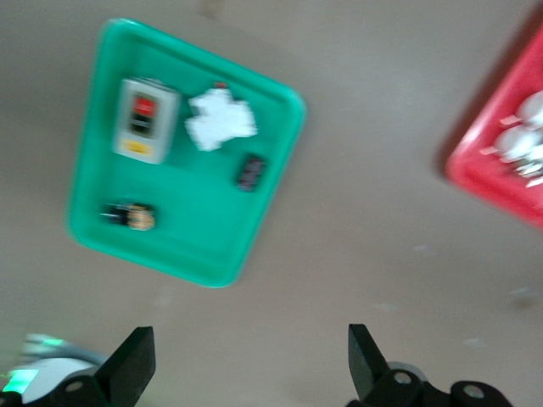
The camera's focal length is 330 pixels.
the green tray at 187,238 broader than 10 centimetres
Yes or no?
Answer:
Yes.
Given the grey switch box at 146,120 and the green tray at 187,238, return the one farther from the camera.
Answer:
The green tray.
